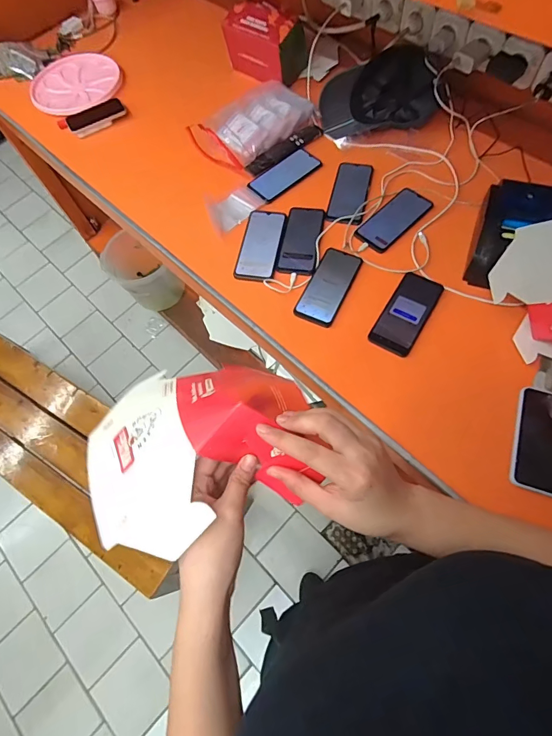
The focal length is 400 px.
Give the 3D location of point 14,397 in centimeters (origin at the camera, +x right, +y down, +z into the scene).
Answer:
(-71.2, 8.2, 108.0)

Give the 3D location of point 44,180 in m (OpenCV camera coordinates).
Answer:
(-0.814, -0.660, 1.396)

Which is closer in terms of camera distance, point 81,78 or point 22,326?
point 81,78

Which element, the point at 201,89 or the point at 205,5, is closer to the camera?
the point at 201,89

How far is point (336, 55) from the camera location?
0.990 metres

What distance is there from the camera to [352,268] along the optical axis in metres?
0.756

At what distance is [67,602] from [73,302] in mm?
1147

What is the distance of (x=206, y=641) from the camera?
0.291 m

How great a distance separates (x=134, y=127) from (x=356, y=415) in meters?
0.880

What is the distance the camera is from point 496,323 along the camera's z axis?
25.75 inches

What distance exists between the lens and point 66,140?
942 mm

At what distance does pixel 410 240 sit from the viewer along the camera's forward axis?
0.770 m

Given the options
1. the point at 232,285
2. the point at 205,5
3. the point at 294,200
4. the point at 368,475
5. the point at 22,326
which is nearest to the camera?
the point at 368,475

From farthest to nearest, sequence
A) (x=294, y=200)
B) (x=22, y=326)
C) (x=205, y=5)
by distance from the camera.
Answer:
(x=22, y=326) → (x=205, y=5) → (x=294, y=200)

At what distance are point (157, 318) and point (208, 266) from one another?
952 mm

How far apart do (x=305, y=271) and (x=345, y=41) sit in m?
0.682

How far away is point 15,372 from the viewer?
43.49 inches

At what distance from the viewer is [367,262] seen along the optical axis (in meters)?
0.760

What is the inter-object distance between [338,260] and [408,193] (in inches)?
8.44

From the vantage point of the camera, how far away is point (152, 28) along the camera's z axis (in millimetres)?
1089

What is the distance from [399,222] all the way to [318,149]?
0.267m

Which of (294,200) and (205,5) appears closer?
(294,200)

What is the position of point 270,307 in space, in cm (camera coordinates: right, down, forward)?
(-0.9, -11.2, 73.4)
